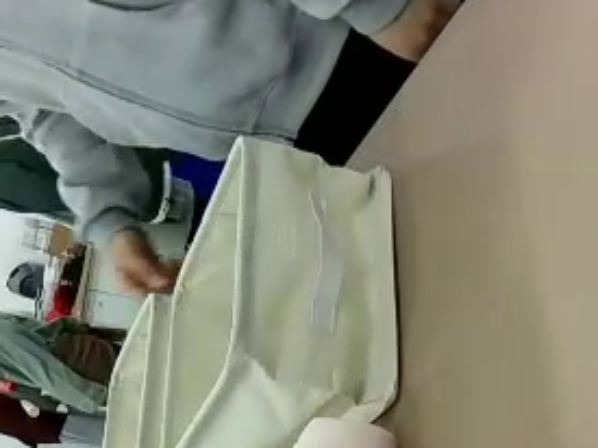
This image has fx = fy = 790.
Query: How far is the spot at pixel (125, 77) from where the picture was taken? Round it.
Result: The camera is 77 cm from the spot at pixel (125, 77).
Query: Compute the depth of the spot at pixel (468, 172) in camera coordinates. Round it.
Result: Depth: 56 cm.
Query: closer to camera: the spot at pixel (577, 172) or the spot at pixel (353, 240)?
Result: Going with the spot at pixel (577, 172).
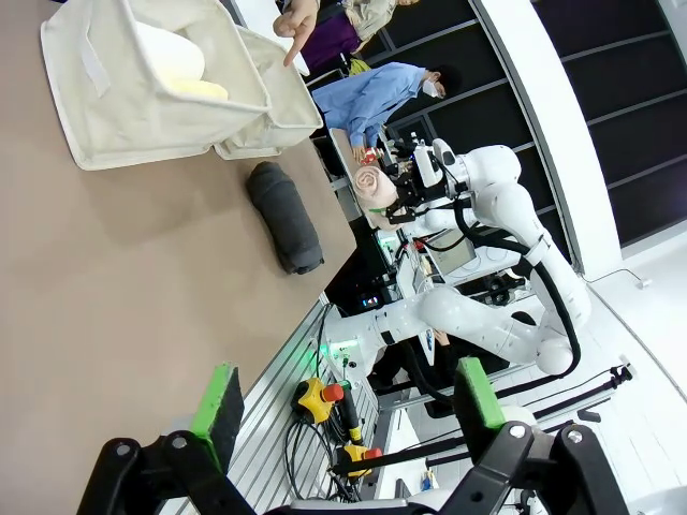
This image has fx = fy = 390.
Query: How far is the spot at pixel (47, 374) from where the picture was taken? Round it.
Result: The camera is 24 cm from the spot at pixel (47, 374).
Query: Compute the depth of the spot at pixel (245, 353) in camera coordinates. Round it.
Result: Depth: 51 cm.
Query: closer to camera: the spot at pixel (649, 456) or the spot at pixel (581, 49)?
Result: Going with the spot at pixel (649, 456).
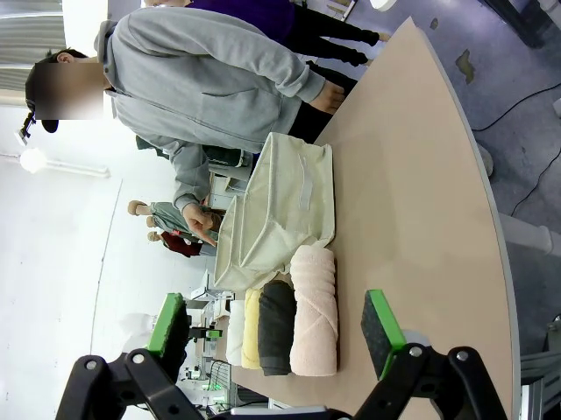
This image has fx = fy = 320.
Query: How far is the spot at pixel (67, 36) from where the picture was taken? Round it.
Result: The camera is 213 cm from the spot at pixel (67, 36).
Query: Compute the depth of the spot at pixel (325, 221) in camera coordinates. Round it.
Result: Depth: 57 cm.
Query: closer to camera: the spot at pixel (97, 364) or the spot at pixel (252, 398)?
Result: Going with the spot at pixel (97, 364).
